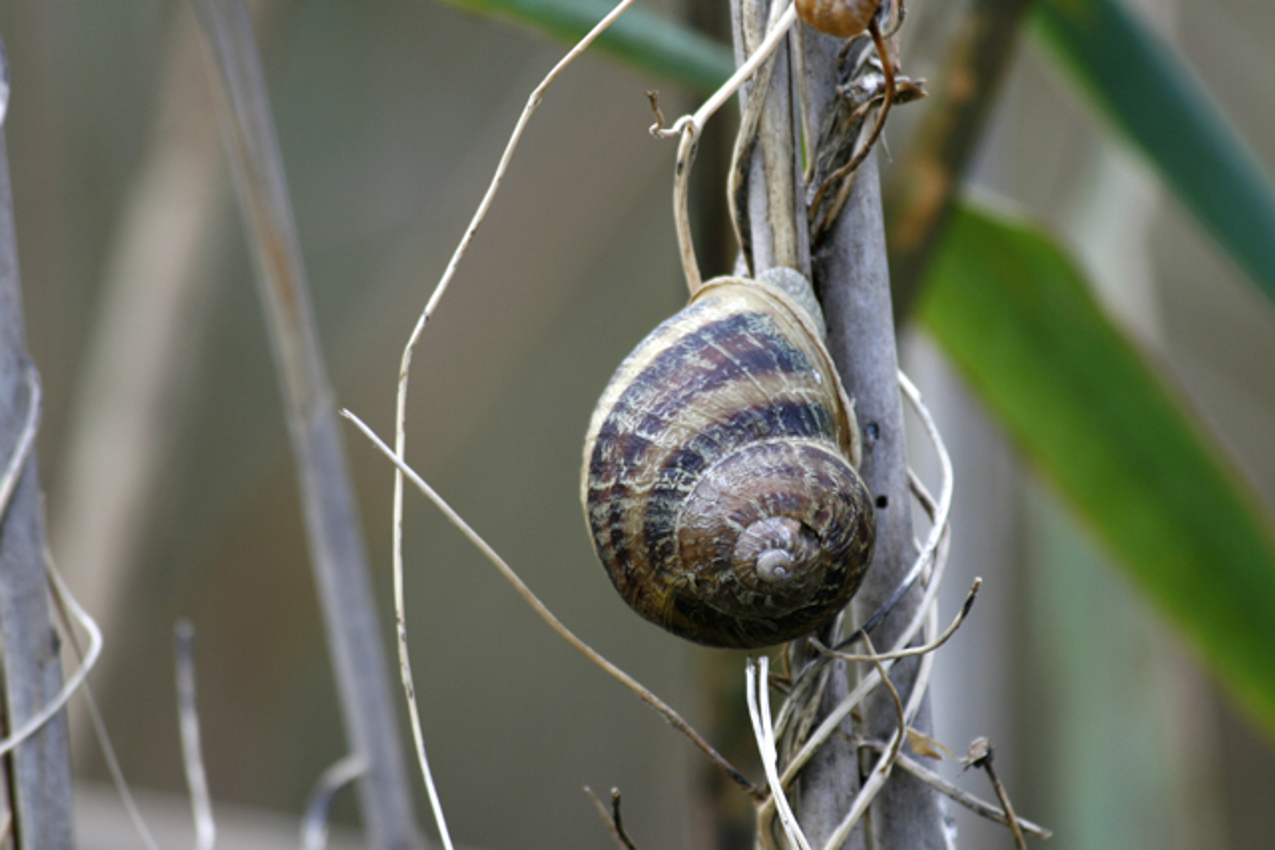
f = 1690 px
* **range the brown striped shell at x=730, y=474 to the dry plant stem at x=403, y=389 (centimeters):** 2.9
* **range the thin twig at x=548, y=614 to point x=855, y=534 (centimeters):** 2.6
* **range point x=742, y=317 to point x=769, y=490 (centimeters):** 1.5
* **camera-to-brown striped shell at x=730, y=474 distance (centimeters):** 14.4
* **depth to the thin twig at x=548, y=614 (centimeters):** 13.9
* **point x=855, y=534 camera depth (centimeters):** 14.0
